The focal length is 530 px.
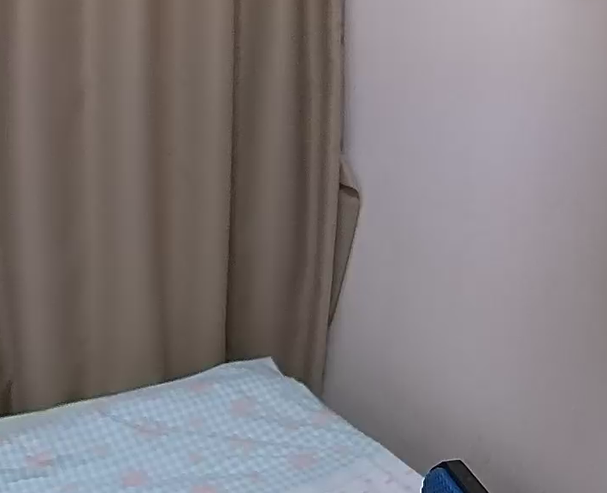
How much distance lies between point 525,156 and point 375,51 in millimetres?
392

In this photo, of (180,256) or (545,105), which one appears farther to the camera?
(180,256)

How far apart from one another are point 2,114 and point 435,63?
771 millimetres

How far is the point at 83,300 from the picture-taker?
3.213 feet

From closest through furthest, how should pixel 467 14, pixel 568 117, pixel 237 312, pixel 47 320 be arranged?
pixel 568 117
pixel 467 14
pixel 47 320
pixel 237 312

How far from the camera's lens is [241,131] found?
1.084 metres

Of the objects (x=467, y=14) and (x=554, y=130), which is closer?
(x=554, y=130)

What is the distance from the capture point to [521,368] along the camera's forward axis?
2.696ft

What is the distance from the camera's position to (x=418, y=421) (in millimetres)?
1032

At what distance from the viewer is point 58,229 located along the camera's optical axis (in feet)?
2.973

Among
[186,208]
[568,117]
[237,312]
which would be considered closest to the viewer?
[568,117]

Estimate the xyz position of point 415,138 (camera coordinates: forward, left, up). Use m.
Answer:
(0.970, -0.212, 0.203)

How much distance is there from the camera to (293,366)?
1.283m

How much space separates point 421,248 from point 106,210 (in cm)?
59.7

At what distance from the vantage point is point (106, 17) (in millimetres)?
837

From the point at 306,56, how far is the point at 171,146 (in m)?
0.342

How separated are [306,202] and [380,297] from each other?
0.864 ft

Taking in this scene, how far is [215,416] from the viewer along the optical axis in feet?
3.099

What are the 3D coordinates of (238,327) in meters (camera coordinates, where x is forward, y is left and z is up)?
(1.224, 0.150, -0.189)

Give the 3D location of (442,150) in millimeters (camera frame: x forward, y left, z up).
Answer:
(924, -252, 174)

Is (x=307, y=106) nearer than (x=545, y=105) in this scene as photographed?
No

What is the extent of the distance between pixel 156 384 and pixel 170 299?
0.601 feet

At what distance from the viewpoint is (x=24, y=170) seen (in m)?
0.830
